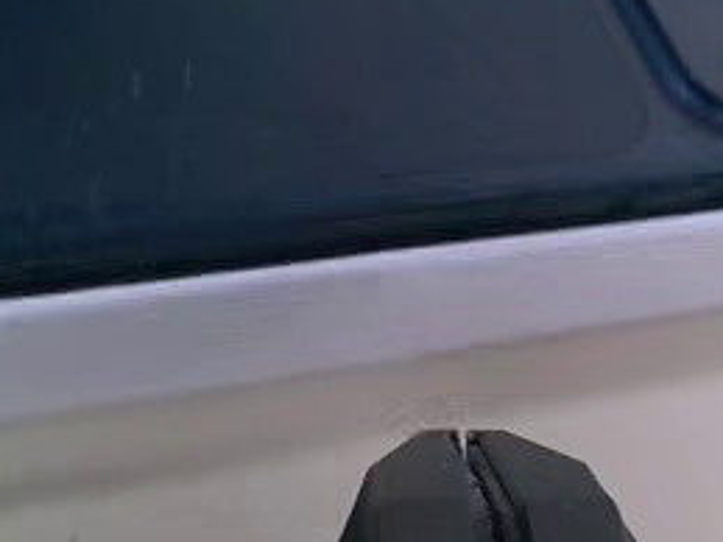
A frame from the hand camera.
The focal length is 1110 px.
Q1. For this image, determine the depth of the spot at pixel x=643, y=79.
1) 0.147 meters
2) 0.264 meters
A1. 1) 0.147 meters

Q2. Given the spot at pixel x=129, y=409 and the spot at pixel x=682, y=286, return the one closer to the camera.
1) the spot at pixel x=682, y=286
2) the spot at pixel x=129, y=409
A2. 2) the spot at pixel x=129, y=409

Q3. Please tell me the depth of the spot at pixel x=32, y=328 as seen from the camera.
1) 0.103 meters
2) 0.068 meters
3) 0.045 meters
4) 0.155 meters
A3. 1) 0.103 meters

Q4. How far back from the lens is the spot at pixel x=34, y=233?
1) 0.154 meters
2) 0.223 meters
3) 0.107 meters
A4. 3) 0.107 meters

